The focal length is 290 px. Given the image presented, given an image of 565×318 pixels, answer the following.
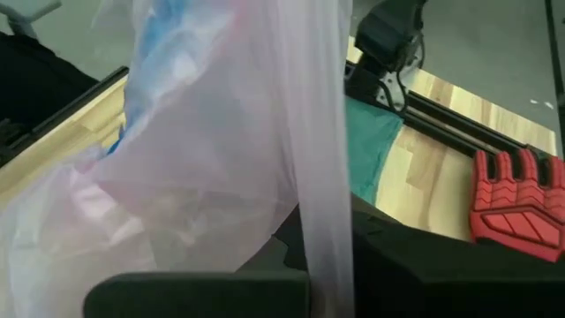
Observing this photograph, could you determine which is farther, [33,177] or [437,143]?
[437,143]

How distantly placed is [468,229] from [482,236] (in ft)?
0.134

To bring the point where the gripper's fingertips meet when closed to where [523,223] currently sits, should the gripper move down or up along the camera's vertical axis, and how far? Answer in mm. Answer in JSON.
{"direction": "down", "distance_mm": 67}

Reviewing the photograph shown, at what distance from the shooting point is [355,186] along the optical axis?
0.412 meters

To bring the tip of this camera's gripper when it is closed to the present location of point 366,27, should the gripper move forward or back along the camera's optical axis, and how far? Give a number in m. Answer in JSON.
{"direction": "forward", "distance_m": 0.320}

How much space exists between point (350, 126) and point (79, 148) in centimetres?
40.1

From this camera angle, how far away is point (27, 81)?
0.582m

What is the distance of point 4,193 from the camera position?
34.8 cm

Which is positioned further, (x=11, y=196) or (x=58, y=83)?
(x=58, y=83)

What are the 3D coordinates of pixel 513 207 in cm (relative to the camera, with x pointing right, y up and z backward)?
(33.1, -6.6, -40.7)

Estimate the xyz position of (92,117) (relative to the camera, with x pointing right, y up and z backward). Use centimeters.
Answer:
(-28.6, 6.6, -42.5)

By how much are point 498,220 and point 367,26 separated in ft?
1.112

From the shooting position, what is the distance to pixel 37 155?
1.248ft

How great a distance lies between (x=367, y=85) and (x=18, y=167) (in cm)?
52.8

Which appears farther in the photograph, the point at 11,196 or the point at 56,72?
the point at 56,72

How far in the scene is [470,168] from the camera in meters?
0.504

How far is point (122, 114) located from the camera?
435 millimetres

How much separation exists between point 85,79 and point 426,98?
73.0 cm

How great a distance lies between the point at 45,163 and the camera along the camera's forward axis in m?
0.376

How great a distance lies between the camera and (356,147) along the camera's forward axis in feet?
1.452

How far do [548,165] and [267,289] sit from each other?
0.566m

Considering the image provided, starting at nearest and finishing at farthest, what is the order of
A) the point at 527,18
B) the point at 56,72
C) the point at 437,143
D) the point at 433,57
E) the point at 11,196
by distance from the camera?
the point at 11,196 < the point at 437,143 < the point at 56,72 < the point at 433,57 < the point at 527,18

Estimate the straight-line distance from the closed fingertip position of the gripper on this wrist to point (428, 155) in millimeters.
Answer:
467

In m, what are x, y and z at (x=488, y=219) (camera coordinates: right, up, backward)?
(0.294, -0.084, -0.406)

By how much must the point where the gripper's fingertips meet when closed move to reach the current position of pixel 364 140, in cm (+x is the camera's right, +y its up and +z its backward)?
(11.6, 5.0, -33.9)

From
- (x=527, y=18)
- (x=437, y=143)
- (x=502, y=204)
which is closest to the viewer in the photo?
(x=502, y=204)

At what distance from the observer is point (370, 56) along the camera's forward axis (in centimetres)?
46.4
